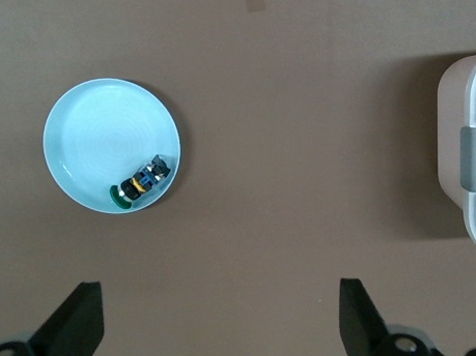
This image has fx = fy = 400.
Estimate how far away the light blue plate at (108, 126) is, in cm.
54.2
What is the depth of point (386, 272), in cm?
57.3
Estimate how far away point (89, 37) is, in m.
0.53
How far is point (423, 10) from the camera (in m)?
0.51
